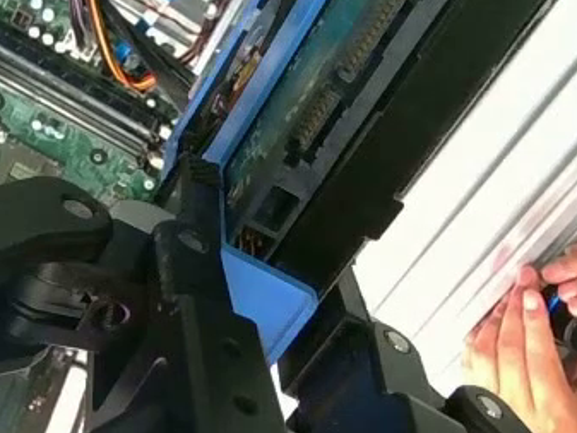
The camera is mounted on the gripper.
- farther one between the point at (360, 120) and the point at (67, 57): point at (67, 57)
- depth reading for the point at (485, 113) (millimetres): 473
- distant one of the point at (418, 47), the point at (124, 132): point at (124, 132)
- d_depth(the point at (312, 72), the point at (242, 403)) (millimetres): 46
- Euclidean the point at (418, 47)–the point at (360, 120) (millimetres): 15
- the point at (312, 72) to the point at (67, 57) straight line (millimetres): 332
